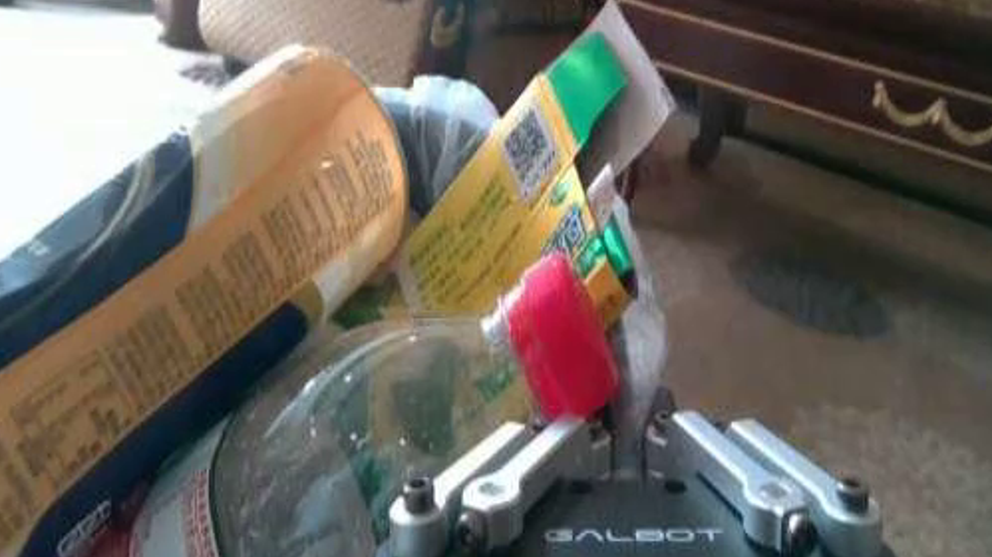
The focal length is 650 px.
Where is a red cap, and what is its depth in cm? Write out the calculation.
Position in the image: (563, 339)
Opposite edges: (519, 359), (603, 322)
Size in pixels = sqrt((603 - 519)^2 + (359 - 322)^2) = 92 px
Real size ≈ 2.3 cm
Distance from the camera = focal length * real size / size in pixels = 650 * 2.3 / 92 = 16.2 cm
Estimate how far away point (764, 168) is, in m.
2.330
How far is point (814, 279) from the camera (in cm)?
153.9
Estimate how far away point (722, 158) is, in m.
2.331
